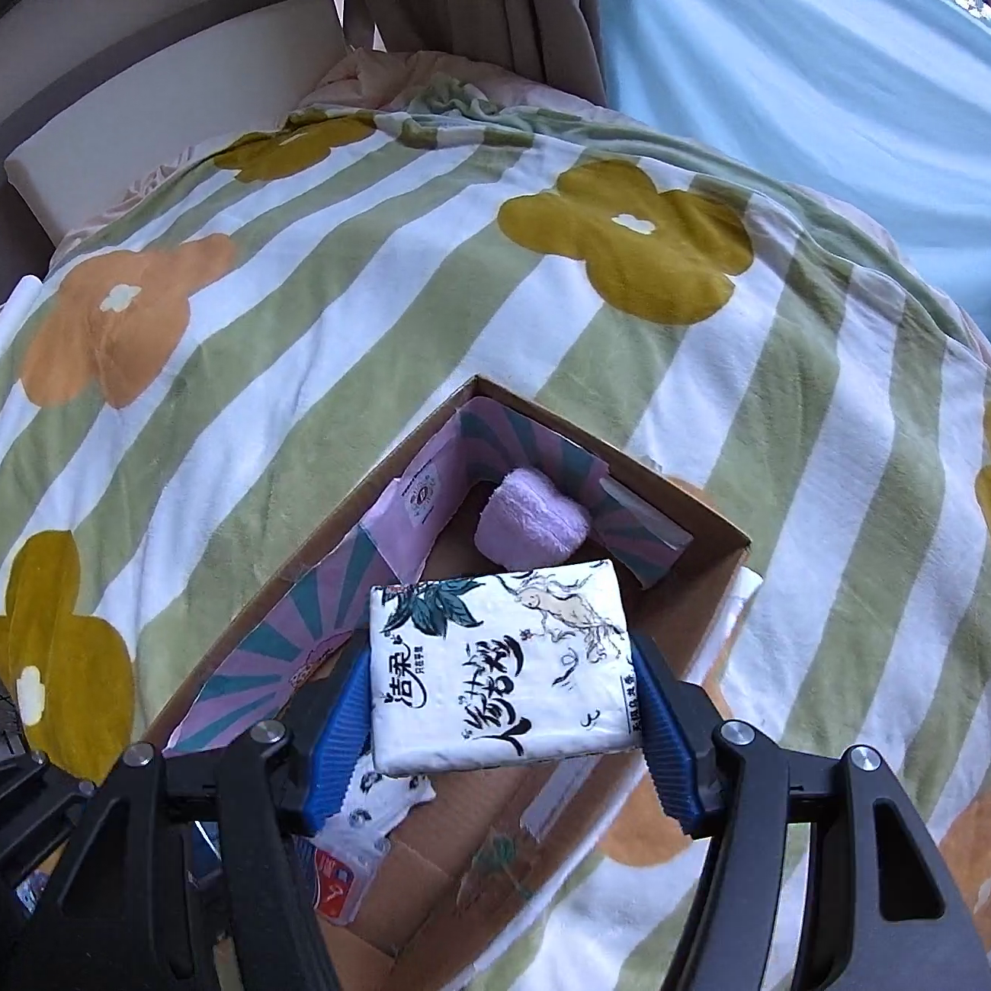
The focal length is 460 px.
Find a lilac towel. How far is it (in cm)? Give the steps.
Location: (529, 524)
Opposite edges: (491, 496), (567, 557)
Apparent span = √((567 - 491)² + (557 - 496)²) = 97 px
Physical span ≈ 4.9 cm
Distance = focal length × physical span / apparent span = 460 × 4.9 / 97 = 23.2 cm
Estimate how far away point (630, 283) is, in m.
0.340
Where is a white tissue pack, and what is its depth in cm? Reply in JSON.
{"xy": [487, 668], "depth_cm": 10.2}
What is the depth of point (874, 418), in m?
0.280
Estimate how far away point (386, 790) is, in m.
0.203
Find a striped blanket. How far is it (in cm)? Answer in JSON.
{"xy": [207, 373], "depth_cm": 31.2}
